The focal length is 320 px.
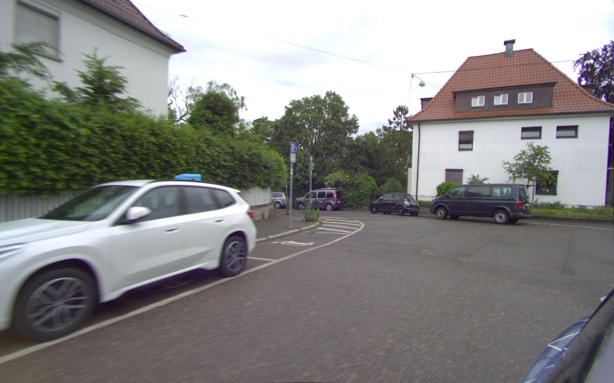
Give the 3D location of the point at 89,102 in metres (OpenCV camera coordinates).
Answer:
(-5.75, -2.22, 8.53)

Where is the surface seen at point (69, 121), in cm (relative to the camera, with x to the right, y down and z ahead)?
(-487, -133, 662)

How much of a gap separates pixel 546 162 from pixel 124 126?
24.9 m

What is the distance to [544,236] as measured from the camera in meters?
10.5

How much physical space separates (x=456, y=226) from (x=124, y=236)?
499 inches

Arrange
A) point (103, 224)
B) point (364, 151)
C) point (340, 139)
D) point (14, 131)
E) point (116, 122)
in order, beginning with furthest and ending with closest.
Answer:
point (364, 151) → point (340, 139) → point (116, 122) → point (14, 131) → point (103, 224)

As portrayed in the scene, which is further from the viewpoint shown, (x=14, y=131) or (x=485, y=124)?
(x=485, y=124)

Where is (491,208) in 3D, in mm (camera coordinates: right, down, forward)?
(9541, 987, 16031)

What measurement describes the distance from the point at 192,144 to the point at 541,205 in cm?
2138

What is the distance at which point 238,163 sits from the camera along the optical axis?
1196 cm

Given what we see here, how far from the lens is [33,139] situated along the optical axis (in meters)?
6.20

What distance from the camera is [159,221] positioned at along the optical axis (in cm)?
427

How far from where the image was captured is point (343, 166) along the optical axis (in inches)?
1261

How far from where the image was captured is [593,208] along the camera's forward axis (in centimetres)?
1826

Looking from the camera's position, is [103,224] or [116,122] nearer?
[103,224]

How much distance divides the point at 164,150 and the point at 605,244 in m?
12.8

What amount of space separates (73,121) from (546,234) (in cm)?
1439

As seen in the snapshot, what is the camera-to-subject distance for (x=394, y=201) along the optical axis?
20890mm

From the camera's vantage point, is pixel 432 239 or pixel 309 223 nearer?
pixel 432 239

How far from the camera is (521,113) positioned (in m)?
21.7

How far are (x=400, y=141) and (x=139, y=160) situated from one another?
57.4m

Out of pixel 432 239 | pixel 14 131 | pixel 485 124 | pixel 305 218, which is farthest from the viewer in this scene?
pixel 485 124

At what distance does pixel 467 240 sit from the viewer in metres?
9.32
